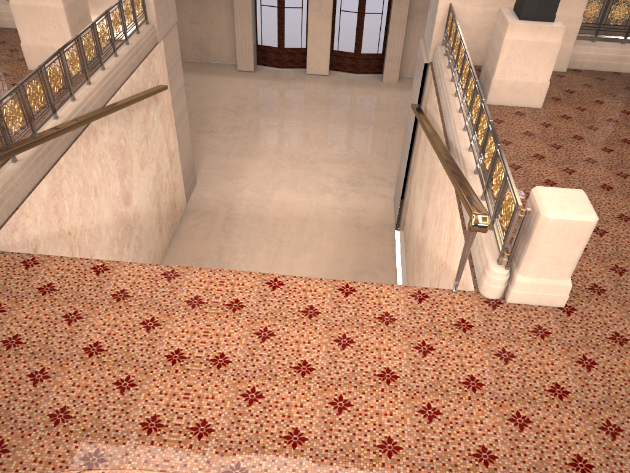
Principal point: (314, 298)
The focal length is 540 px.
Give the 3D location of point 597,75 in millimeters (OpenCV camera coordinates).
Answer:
(4035, -3191, 7753)

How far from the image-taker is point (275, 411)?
11.1ft

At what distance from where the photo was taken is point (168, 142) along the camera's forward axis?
347 inches

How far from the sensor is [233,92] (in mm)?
13953

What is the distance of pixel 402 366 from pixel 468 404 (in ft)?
1.62

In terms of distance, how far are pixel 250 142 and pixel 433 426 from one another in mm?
9920

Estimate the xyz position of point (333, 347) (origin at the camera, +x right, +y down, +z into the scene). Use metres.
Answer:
(0.13, 0.34, 3.80)

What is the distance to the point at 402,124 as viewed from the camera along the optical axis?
42.7 ft

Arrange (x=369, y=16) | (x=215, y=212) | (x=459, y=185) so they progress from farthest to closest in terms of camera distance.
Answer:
1. (x=369, y=16)
2. (x=215, y=212)
3. (x=459, y=185)

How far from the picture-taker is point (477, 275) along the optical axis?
4370 mm

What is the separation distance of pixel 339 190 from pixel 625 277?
6.91 metres

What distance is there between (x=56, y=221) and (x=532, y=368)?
4672 millimetres

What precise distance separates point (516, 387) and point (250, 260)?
612 centimetres

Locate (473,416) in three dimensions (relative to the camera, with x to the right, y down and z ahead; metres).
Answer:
(1.00, 0.74, 3.43)

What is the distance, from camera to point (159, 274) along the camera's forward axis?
4.28 meters

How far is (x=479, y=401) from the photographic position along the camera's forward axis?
3.51m

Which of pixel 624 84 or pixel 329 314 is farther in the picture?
pixel 624 84

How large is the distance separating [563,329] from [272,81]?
41.0 ft

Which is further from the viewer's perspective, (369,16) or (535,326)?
(369,16)

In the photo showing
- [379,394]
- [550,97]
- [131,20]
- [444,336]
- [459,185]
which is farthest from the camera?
[131,20]

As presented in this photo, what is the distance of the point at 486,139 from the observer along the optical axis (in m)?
4.82

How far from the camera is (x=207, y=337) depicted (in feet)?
12.5

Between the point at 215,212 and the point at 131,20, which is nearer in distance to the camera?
the point at 131,20
